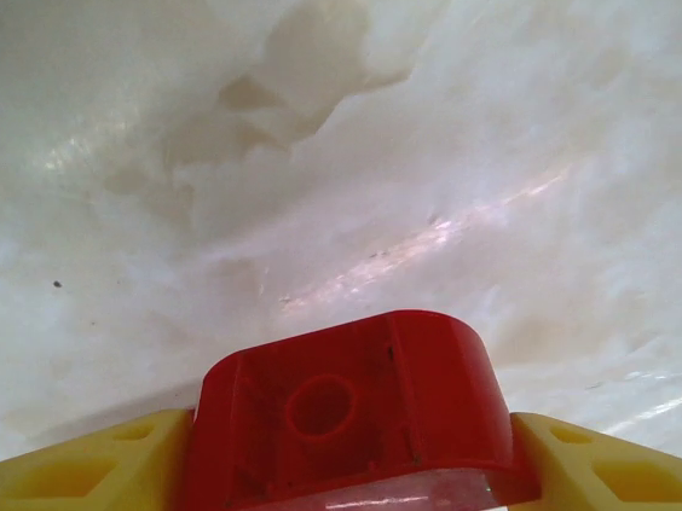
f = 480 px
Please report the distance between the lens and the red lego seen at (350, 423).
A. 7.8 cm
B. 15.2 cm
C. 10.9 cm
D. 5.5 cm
A
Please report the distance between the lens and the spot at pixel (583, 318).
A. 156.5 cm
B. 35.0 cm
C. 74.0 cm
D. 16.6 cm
D
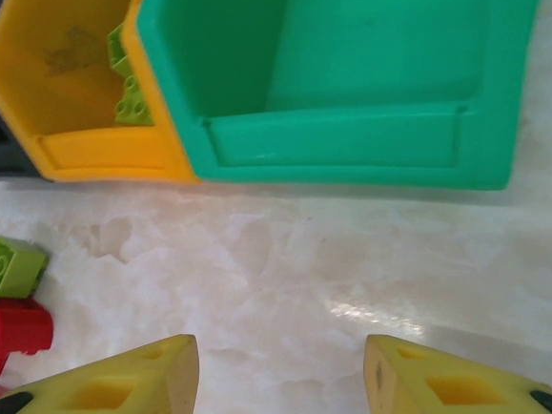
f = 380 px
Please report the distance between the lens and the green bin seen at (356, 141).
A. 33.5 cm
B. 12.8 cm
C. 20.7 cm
B
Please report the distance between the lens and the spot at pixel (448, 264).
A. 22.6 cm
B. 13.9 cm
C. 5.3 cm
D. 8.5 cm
B
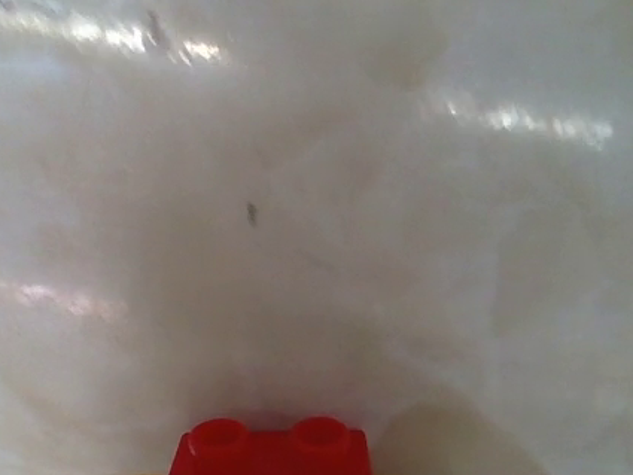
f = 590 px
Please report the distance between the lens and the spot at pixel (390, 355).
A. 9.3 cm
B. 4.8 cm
A
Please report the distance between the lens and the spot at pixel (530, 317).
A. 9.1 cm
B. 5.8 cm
A
